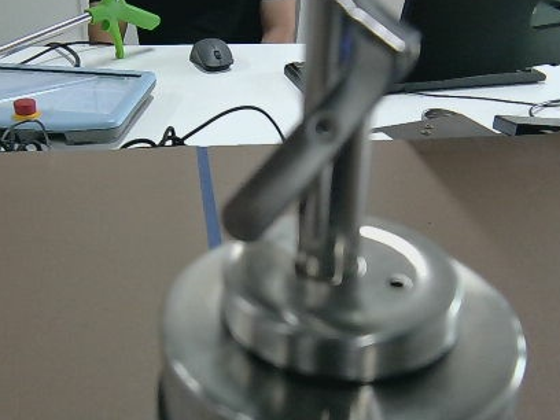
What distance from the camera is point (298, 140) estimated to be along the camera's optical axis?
15.3 cm

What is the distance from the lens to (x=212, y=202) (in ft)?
1.709

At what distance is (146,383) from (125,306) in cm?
7.0

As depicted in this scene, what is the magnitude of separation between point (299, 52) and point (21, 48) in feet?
1.672

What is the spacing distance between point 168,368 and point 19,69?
0.947 m

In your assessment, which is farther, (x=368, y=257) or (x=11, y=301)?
(x=11, y=301)

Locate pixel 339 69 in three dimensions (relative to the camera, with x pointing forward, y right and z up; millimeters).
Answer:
(152, 14, 33)

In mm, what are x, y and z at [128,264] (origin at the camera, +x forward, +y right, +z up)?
(442, -107, -38)

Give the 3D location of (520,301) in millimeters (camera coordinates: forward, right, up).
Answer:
(431, 161, -61)

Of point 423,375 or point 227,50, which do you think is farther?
point 227,50

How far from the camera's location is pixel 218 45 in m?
1.138

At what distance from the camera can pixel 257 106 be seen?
98.1 cm

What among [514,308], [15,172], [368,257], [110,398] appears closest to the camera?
[368,257]

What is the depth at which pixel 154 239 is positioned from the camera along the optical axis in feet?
1.539

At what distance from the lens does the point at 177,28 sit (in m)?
1.415

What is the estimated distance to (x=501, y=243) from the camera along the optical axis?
493mm

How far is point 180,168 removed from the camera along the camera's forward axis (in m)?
0.572

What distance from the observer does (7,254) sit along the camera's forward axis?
0.443 meters

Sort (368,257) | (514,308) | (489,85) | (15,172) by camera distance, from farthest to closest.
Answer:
1. (489,85)
2. (15,172)
3. (514,308)
4. (368,257)

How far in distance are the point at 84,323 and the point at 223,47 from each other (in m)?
0.831

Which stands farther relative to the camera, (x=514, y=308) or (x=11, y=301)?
(x=514, y=308)

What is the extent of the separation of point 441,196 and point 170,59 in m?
0.738

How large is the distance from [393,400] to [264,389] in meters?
0.031
